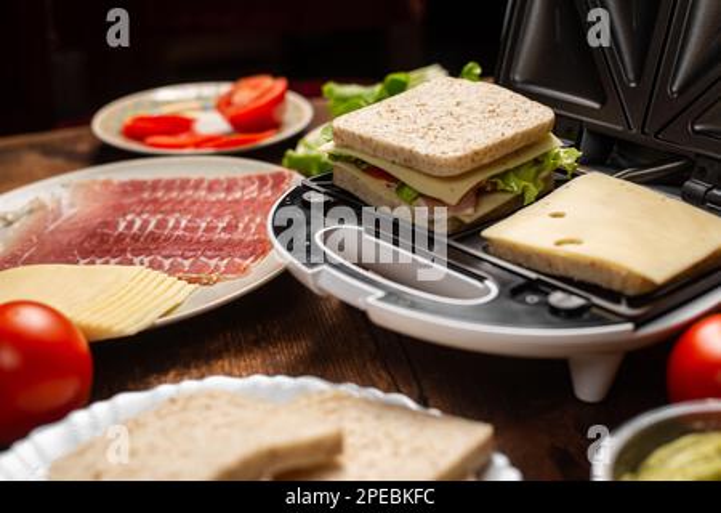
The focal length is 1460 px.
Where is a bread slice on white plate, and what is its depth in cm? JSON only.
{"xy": [207, 443], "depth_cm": 58.2}
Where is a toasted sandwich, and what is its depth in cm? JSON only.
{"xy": [449, 151], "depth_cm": 68.6}
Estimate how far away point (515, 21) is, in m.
0.794
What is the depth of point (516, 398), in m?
0.659
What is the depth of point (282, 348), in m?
0.700
